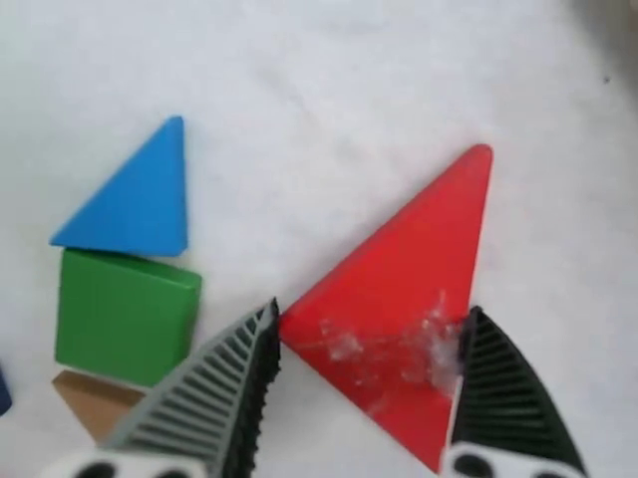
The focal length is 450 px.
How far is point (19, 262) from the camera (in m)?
0.121
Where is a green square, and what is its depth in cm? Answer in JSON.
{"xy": [125, 314], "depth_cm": 11.3}
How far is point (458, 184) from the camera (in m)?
0.101
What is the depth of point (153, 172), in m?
0.104
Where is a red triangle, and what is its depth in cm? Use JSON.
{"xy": [399, 289], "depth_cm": 11.0}
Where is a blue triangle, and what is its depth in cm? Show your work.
Location: (135, 199)
Endpoints: (112, 176), (185, 248)
Size in the image = sqrt((185 - 112)**2 + (248 - 176)**2) = 103 px
True size ~ 2.3 cm
Distance = focal length * true size / size in the image = 450 * 2.3 / 103 = 10.0 cm
